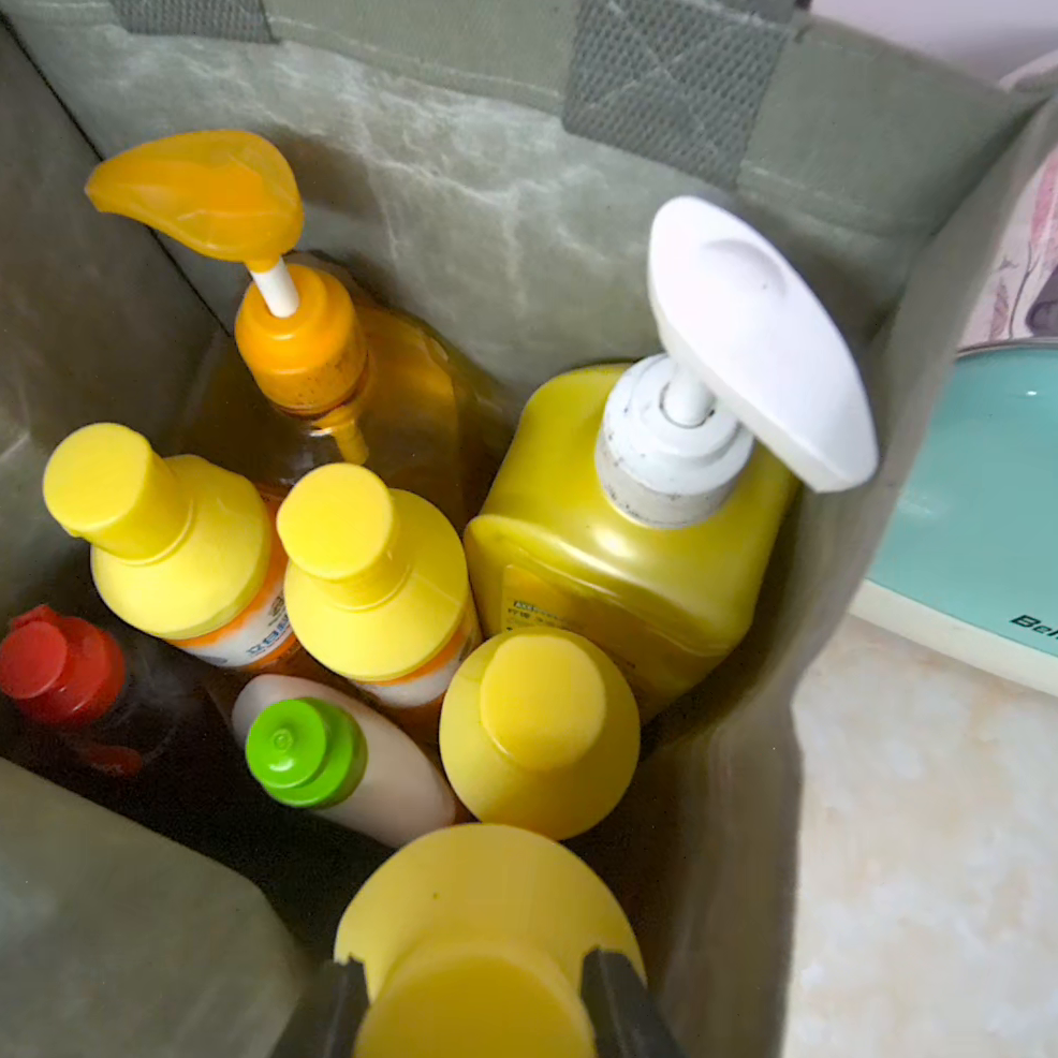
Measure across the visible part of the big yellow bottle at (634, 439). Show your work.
Physical span ≈ 7.7 cm
Opposite edges: (550, 382), (775, 535)
Span in the image = √((775 - 550)² + (535 - 382)²) = 272 px
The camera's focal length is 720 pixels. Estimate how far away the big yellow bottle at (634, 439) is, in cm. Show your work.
Depth = focal length · physical span / span in the image = 720 · 7.7 / 272 = 20.4 cm
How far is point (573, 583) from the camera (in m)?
0.205
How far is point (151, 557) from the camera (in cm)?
20.0
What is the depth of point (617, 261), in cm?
18.2
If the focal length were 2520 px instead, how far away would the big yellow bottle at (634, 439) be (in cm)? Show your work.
Depth = focal length · physical span / span in the image = 2520 · 7.7 / 272 = 71.3 cm
